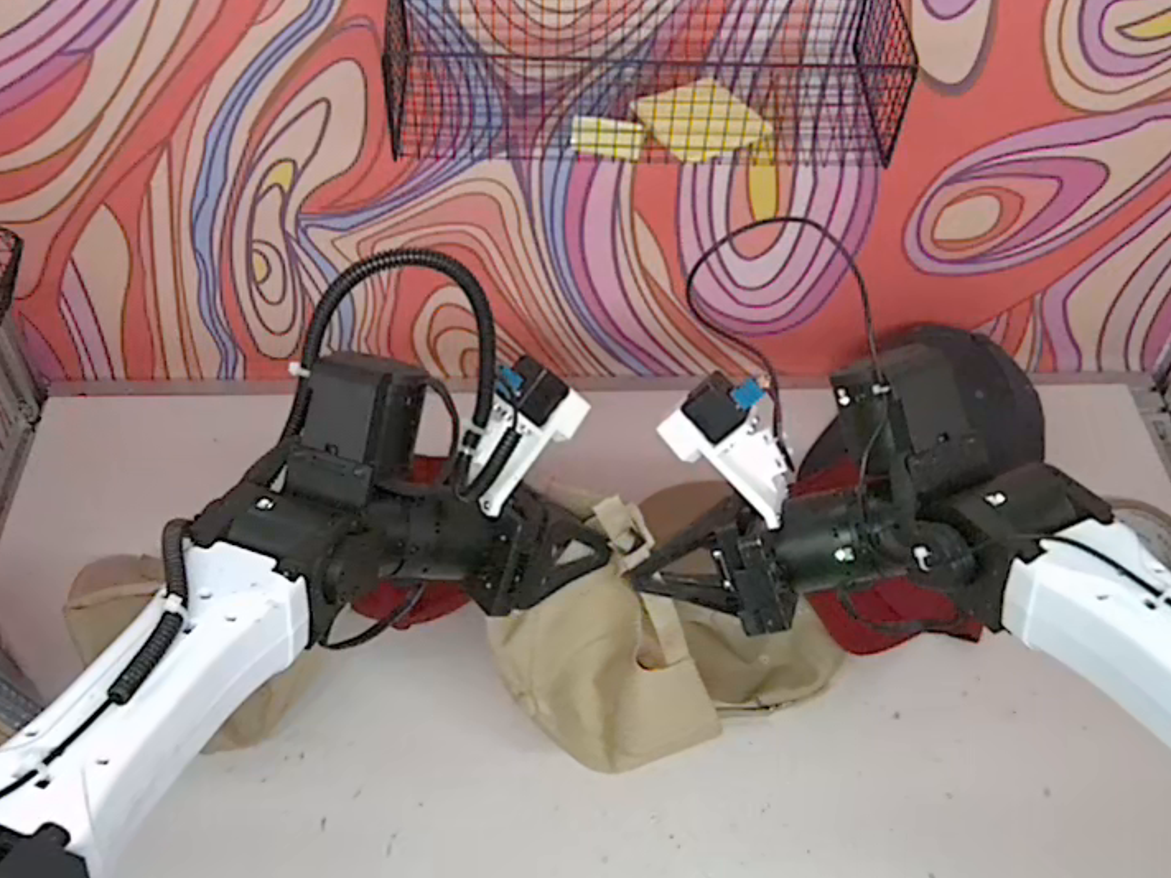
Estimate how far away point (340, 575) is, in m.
0.61
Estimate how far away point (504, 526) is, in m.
0.71
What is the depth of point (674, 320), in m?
1.22
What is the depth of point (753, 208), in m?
1.12
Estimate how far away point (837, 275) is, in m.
1.18
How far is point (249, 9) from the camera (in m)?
0.97
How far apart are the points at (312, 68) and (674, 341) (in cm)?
44.6
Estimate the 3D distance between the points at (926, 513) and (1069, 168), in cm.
61.2
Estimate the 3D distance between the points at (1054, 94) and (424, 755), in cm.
77.4
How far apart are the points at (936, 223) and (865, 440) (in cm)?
54.4
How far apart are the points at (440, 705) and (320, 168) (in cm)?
48.7
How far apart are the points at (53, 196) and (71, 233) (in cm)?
3.8
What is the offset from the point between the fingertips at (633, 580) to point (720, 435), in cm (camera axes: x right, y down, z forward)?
4.6, -8.9, -7.0
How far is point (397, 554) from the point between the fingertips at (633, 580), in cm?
16.3
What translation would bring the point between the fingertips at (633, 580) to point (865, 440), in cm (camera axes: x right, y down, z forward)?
12.3, -8.5, -9.8
